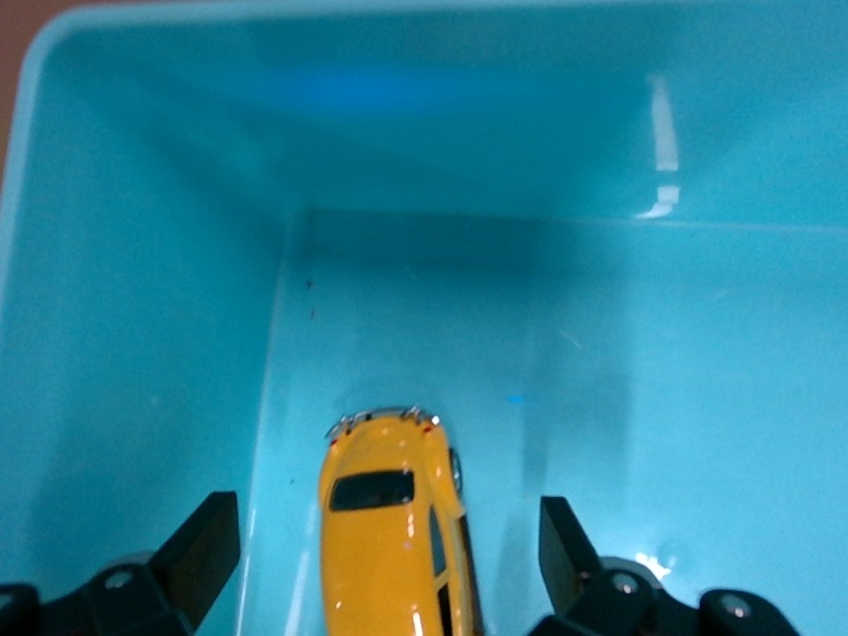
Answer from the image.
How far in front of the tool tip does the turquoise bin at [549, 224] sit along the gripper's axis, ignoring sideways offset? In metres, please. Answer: about 0.031 m
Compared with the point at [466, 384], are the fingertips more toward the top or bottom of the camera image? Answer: bottom
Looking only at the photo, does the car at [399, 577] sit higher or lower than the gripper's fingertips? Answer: lower
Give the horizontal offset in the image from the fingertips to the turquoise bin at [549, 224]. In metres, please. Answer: right: 0.055 m
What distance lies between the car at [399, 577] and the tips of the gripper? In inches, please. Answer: about 1.0 in
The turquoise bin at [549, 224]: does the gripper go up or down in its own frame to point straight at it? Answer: up
